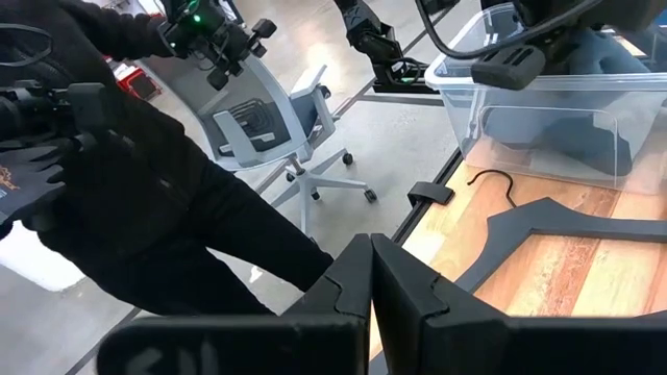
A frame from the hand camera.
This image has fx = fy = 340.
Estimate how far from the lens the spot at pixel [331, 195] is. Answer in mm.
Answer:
1916 millimetres
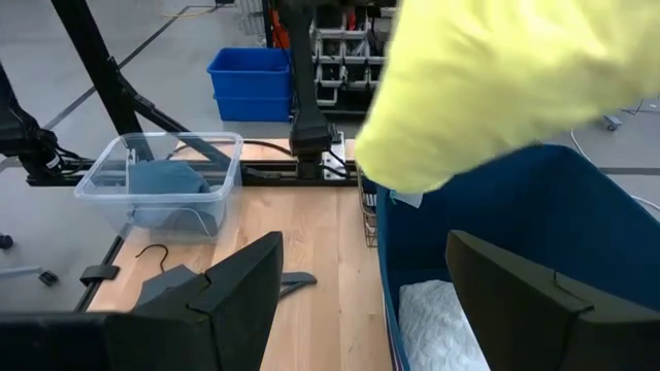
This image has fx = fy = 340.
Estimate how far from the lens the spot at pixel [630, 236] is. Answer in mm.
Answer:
382 millimetres
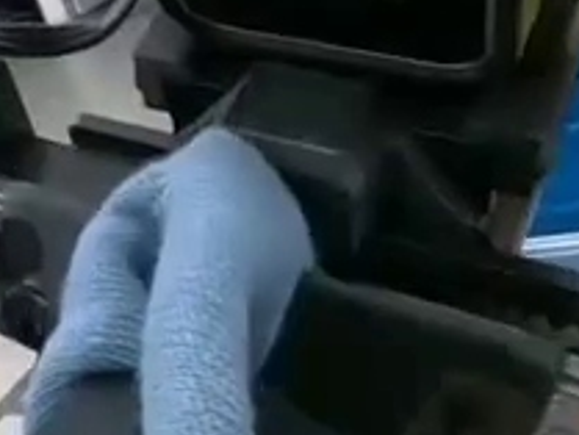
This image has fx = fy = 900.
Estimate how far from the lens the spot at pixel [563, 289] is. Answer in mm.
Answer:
128 millimetres
